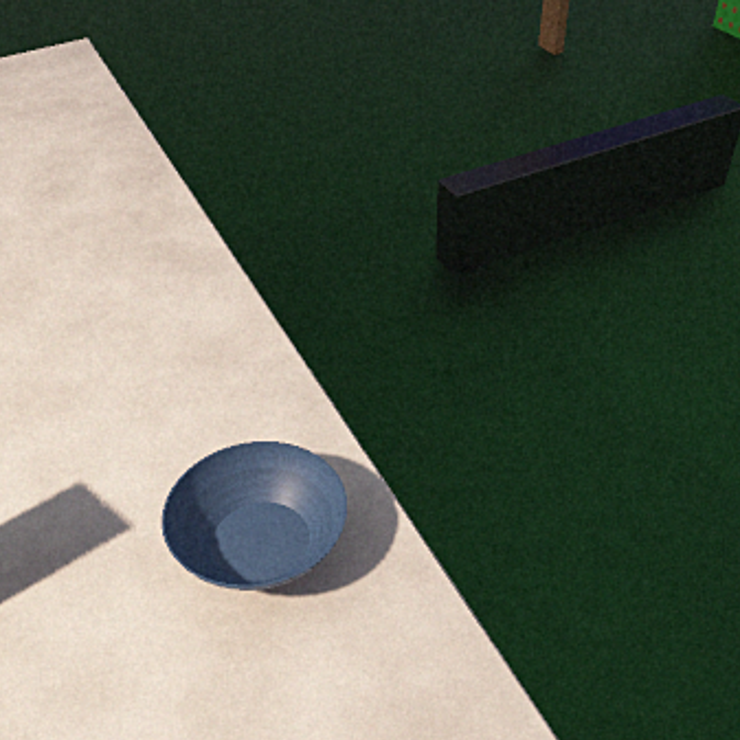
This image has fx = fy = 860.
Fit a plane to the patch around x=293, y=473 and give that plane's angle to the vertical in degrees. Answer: 39
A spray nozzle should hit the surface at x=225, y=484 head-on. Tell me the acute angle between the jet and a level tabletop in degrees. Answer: 41
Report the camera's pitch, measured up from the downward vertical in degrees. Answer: 48
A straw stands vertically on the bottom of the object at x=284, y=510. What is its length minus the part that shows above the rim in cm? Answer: 3
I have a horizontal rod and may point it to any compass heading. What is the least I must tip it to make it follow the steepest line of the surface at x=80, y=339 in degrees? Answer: 0
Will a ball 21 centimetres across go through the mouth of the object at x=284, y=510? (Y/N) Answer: N
